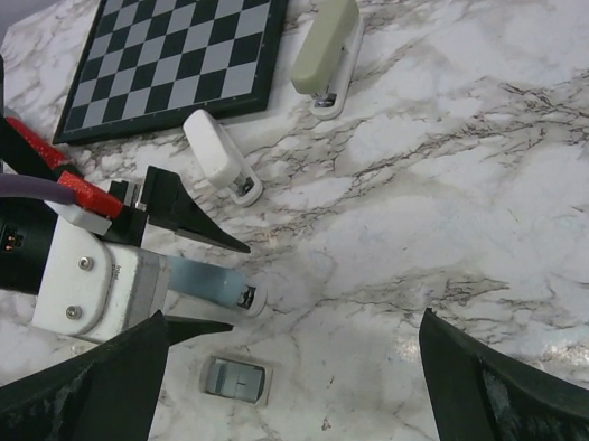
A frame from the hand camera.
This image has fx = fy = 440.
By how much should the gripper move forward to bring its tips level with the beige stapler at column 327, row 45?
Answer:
0.281 metres
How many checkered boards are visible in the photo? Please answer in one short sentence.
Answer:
There is one checkered board visible.
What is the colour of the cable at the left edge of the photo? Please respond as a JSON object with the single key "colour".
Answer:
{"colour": "purple"}
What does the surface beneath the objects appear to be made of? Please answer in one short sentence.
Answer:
The surface appears to be made of marble or a marble-effect material.
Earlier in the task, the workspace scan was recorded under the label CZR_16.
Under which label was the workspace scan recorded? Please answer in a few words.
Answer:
The label CZR_16.
